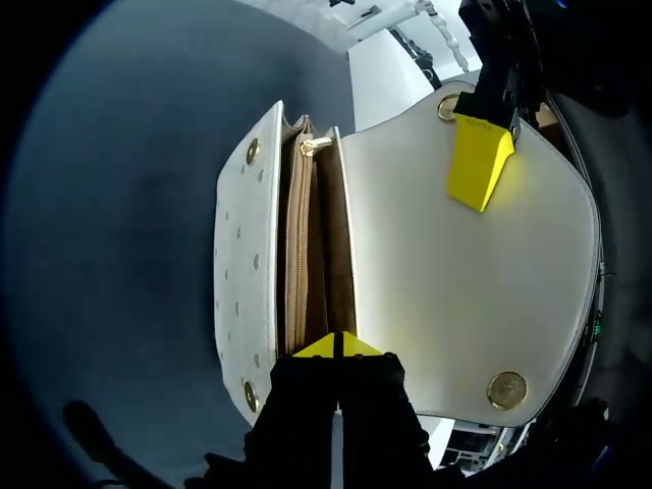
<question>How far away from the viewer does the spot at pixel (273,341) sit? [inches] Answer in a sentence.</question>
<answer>Looking through the camera, the spot at pixel (273,341) is about 3.8 in away.</answer>
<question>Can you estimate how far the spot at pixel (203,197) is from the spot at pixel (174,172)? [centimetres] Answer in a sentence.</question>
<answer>The distance of the spot at pixel (174,172) from the spot at pixel (203,197) is about 4.3 cm.</answer>
